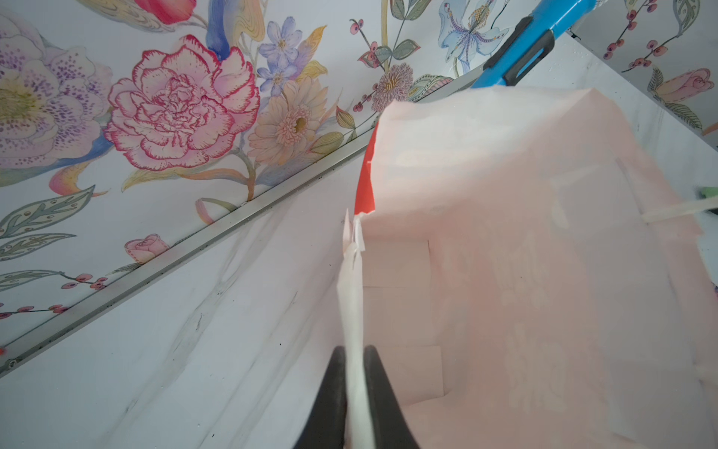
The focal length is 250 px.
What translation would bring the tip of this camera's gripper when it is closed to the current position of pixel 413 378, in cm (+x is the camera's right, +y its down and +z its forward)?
(7.1, 13.1, 21.4)

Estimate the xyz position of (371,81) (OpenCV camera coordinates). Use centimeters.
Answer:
(2.5, -20.0, 39.2)

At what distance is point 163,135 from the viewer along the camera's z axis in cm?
26.9

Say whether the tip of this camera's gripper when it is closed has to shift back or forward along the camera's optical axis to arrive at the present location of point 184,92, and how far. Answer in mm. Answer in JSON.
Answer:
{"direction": "forward", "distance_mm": 156}

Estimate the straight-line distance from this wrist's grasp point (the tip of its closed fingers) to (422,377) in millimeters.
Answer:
263

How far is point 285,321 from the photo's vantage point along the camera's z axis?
1.133 ft

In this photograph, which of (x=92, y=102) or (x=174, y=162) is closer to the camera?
(x=92, y=102)

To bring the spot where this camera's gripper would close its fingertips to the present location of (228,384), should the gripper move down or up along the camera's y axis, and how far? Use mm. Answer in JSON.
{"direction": "down", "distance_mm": 146}

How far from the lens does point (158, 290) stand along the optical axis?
360mm

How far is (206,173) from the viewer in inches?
13.24

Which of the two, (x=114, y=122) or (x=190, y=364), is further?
(x=190, y=364)

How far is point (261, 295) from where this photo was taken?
357 millimetres

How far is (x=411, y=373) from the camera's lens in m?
0.309

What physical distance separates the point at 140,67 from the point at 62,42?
0.044 m

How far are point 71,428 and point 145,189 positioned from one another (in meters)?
0.288

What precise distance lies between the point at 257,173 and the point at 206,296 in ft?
0.597

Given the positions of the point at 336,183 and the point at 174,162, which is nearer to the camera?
the point at 174,162

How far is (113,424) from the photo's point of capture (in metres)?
0.309

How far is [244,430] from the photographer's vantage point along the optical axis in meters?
0.306

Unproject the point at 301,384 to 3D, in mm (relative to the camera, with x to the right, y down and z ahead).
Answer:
(-69, 197, 321)

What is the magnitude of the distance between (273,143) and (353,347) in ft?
1.109

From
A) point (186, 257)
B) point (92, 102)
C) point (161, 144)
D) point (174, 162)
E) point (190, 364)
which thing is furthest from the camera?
point (186, 257)

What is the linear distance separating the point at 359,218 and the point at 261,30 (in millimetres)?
241

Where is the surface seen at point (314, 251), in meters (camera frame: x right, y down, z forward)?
(-0.061, 0.045, 0.377)

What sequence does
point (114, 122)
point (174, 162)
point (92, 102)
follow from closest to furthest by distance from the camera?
point (92, 102) < point (114, 122) < point (174, 162)

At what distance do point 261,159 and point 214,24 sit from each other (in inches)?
6.78

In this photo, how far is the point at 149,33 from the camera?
20.3 centimetres
